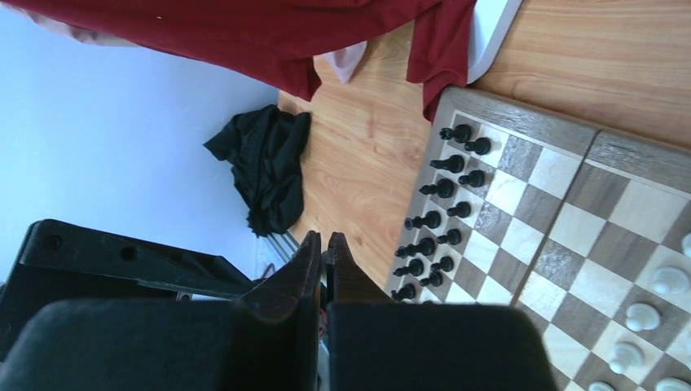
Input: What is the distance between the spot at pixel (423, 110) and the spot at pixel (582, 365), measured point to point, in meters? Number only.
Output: 0.258
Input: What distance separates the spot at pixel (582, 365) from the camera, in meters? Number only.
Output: 0.255
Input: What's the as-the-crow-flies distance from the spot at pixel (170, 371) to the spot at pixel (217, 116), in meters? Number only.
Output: 0.756
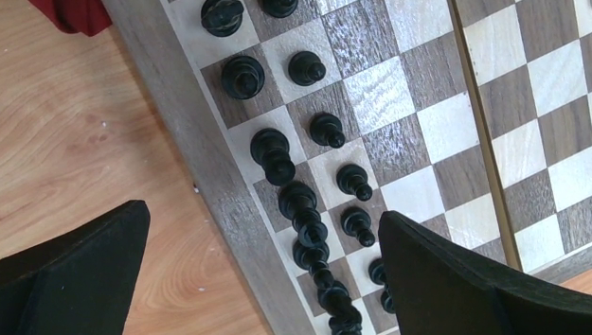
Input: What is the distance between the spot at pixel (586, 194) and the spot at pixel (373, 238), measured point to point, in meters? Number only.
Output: 0.134
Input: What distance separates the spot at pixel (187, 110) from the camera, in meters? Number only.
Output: 0.186
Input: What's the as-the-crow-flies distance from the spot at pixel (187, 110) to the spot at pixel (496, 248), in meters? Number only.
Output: 0.193
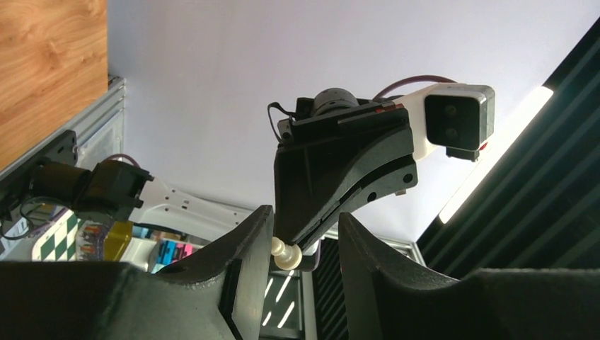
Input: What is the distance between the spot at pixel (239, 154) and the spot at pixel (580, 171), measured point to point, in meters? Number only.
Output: 1.847
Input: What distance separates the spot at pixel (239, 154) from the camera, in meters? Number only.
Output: 0.807
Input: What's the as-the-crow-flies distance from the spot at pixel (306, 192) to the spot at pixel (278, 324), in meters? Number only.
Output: 3.714
